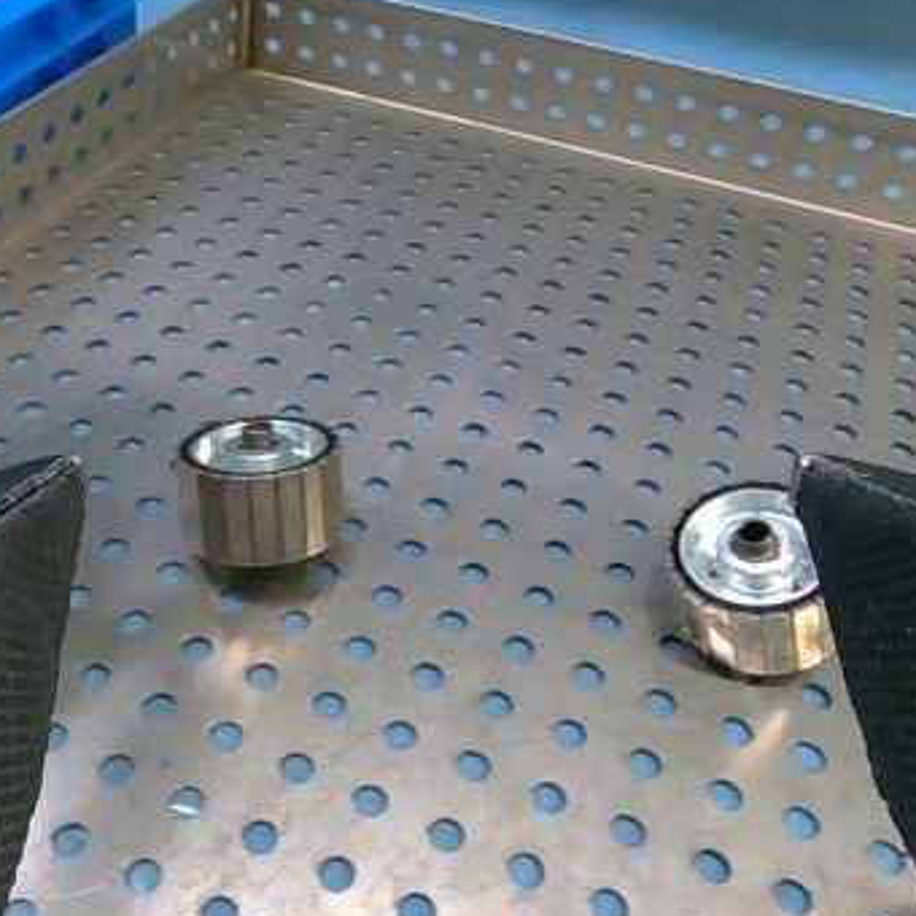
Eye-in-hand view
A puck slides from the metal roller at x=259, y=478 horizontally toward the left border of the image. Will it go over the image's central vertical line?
no
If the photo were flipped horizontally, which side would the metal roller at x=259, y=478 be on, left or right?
right
